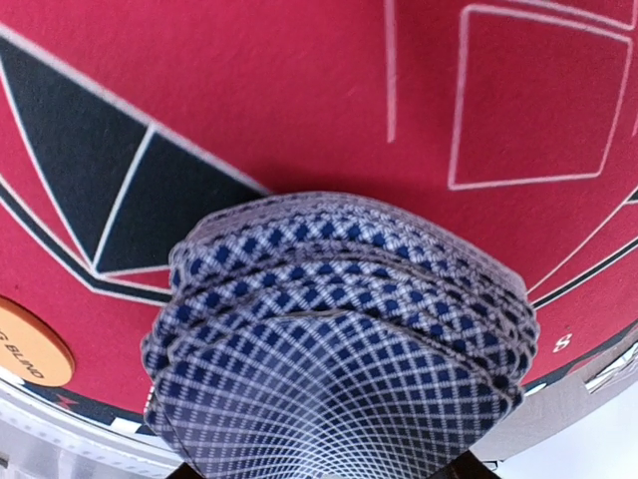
what is distance between the white-outlined card boxes at (538,100) and the red mat at (250,90)
approx. 5.2cm
What depth would a depth sensor at the camera report for the spot at pixel (574,213)?
approx. 7.2cm
Distance, the spot at pixel (574,213) to the spot at pixel (81,305)?
approx. 13.1cm
Is the red mat at (250,90) less than 2.5cm out from the lens? Answer yes or no.
no
camera to the white-outlined card boxes at (538,100) distance pls
approx. 5.2cm
Of the spot at pixel (562,366) and the spot at pixel (80,313), which sits deeper in the scene?
the spot at pixel (562,366)
distance camera the spot at pixel (81,305)
approx. 7.2cm
Where along the depth axis is the spot at pixel (46,361), counting from the camera?
approx. 8.2cm
